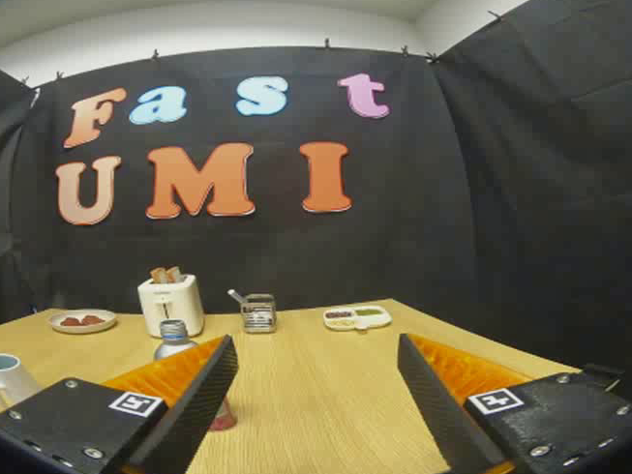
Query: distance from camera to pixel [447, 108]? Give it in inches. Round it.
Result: It's roughly 40in from the lens.
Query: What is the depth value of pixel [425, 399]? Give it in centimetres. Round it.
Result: Pixel [425, 399] sits about 9cm away.
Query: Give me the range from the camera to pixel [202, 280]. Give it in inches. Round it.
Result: About 37in from the camera.
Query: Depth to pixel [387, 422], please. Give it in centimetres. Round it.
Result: Around 26cm.
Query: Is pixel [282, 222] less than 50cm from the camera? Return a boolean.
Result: false
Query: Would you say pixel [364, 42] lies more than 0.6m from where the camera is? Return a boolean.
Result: true
